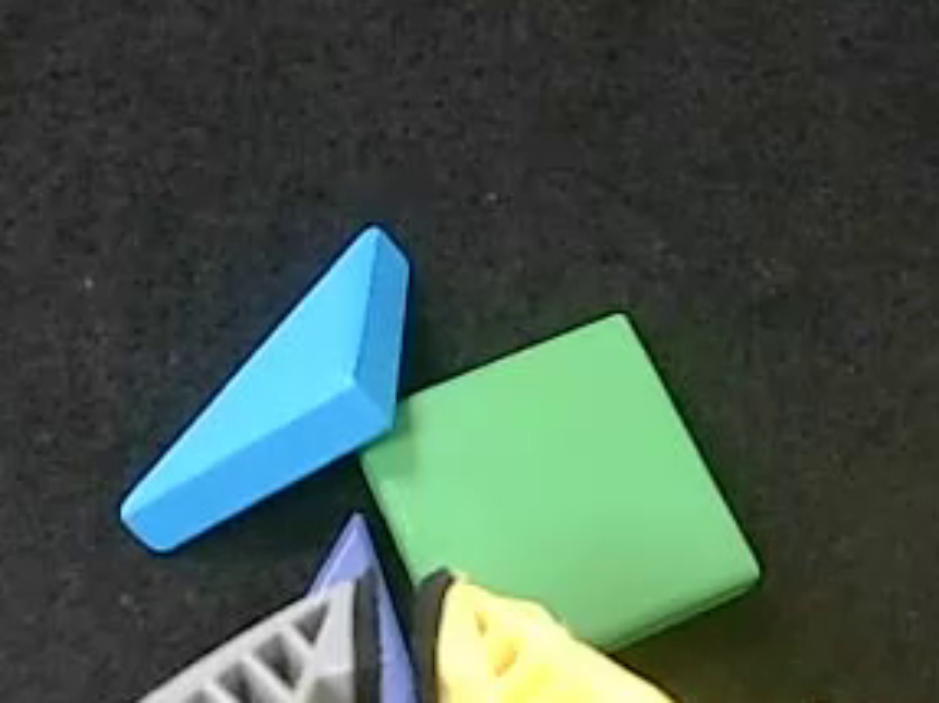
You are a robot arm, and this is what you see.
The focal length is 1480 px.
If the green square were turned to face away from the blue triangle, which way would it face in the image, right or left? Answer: Right.
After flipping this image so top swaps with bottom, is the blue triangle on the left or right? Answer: Left.
